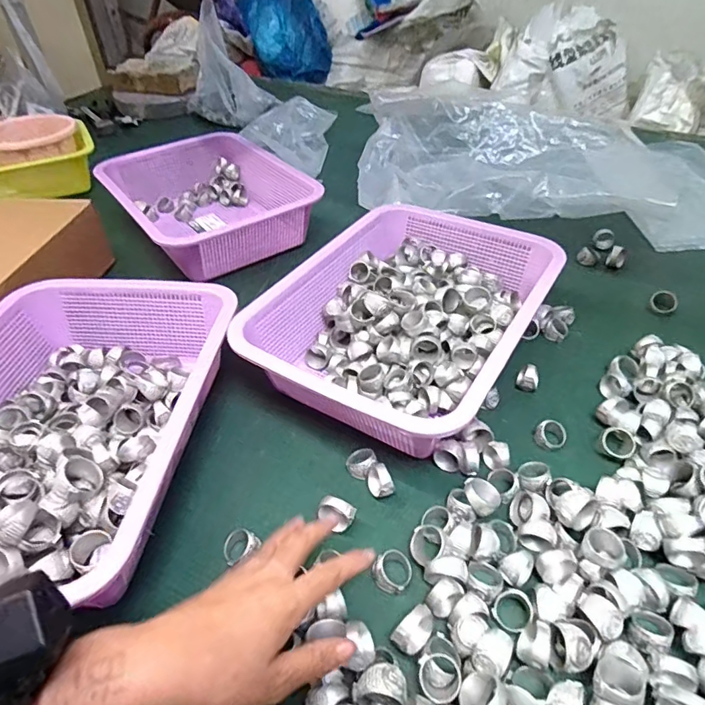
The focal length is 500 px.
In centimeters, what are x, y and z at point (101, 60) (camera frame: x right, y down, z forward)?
(-119.3, -138.8, 236.2)

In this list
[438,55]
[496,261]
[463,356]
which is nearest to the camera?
[463,356]

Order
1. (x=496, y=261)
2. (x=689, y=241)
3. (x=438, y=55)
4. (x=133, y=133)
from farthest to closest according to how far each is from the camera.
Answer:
(x=438, y=55), (x=133, y=133), (x=689, y=241), (x=496, y=261)

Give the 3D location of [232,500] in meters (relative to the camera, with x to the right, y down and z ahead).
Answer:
(-0.095, 0.117, 0.391)

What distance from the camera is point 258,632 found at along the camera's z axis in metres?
0.252

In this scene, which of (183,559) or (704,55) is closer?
(183,559)

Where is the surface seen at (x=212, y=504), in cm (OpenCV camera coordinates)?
(-10.9, 11.9, 38.8)

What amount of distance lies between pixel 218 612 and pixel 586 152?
85.0 cm

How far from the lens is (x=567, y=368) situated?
49.3cm

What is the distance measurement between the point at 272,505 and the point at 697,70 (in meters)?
1.859

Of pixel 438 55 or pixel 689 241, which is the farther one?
pixel 438 55

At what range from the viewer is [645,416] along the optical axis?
414 mm

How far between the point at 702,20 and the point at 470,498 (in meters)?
1.809

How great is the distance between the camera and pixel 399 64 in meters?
1.616

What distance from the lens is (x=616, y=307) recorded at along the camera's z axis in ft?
1.823

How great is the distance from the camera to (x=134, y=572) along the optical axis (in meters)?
0.346

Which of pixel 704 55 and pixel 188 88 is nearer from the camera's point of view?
pixel 188 88

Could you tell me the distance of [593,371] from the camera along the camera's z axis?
0.488m

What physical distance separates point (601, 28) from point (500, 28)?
317 millimetres

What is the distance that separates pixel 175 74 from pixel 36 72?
26.1cm

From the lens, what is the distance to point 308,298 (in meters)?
0.503

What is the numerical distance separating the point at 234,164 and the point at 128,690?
2.354 ft

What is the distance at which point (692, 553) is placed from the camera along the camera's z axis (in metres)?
0.328
